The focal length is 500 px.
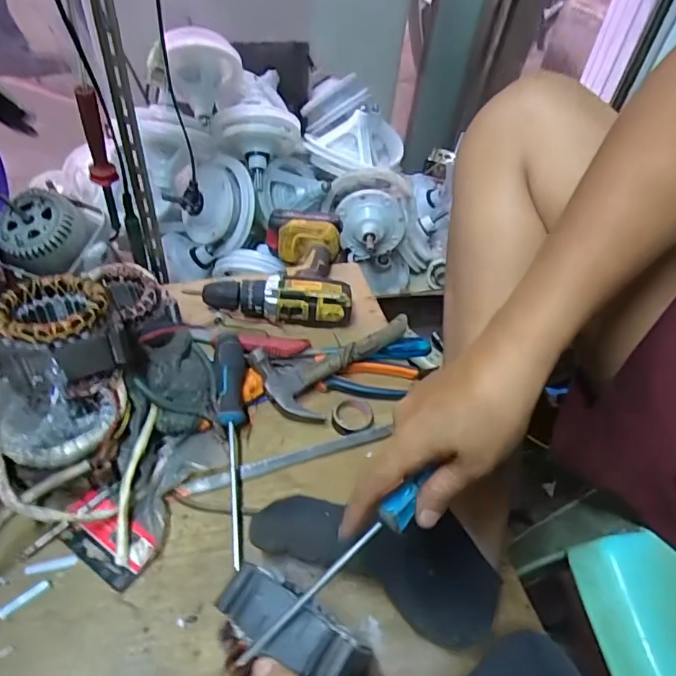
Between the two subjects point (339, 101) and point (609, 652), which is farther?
point (339, 101)

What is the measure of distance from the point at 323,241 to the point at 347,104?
0.300 meters

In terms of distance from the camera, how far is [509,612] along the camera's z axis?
1.499ft

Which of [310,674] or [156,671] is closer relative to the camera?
[310,674]

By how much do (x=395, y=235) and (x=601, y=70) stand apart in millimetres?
1919

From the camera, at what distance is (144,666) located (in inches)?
15.54

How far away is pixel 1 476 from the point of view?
416mm

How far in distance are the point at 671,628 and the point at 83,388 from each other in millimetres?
541

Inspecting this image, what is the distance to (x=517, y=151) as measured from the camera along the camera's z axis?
15.73 inches

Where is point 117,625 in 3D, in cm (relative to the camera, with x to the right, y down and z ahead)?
(-18.3, 23.8, 41.4)

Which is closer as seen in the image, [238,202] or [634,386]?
[634,386]

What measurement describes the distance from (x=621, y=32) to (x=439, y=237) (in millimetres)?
1654

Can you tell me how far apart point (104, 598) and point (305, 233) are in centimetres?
51.6

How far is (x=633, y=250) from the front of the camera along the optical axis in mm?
276

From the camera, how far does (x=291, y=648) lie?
32.3 centimetres

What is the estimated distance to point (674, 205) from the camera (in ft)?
0.909

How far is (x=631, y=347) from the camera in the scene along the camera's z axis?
15.17 inches

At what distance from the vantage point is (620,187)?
0.945 feet

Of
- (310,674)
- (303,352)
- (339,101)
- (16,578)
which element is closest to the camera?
(310,674)

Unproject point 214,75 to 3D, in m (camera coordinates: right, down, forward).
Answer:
(-0.186, -0.396, 0.754)

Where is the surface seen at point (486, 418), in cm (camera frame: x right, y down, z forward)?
(8.2, 4.4, 27.5)

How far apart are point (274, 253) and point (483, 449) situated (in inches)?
22.63

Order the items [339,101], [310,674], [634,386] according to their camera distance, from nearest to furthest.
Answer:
[310,674], [634,386], [339,101]
